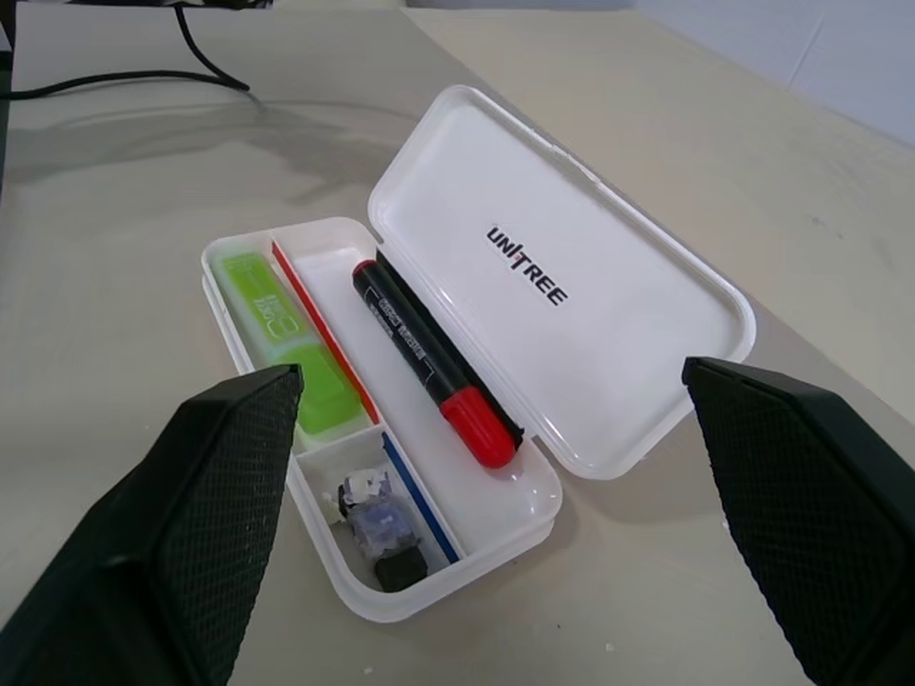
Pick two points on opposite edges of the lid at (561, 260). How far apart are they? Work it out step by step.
Actual size ≈ 9.6 cm
Opposite edges: (472, 363), (618, 195)
Apparent size = √((618 - 472)² + (363 - 195)²) = 223 px
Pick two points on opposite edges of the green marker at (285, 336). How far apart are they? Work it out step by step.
Actual size ≈ 2.6 cm
Opposite edges: (257, 356), (307, 323)
Apparent size = √((307 - 257)² + (356 - 323)²) = 60 px
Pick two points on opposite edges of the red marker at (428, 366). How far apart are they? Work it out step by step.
Actual size ≈ 1.6 cm
Opposite edges: (417, 375), (446, 354)
Apparent size = √((446 - 417)² + (375 - 354)²) = 36 px
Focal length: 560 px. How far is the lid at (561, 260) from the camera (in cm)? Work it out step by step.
Depth = focal length × actual size / apparent size = 560 × 9.6 / 223 = 24.1 cm
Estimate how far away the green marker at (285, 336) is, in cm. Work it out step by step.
Depth = focal length × actual size / apparent size = 560 × 2.6 / 60 = 24.3 cm
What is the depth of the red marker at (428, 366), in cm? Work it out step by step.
Depth = focal length × actual size / apparent size = 560 × 1.6 / 36 = 24.9 cm
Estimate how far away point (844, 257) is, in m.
0.402
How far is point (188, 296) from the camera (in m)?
0.287
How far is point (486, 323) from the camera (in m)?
0.267
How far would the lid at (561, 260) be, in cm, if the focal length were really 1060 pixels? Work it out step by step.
Depth = focal length × actual size / apparent size = 1060 × 9.6 / 223 = 45.6 cm
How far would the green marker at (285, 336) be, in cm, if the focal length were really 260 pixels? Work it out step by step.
Depth = focal length × actual size / apparent size = 260 × 2.6 / 60 = 11.3 cm
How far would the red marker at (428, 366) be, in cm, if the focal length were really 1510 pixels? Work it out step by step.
Depth = focal length × actual size / apparent size = 1510 × 1.6 / 36 = 67.1 cm
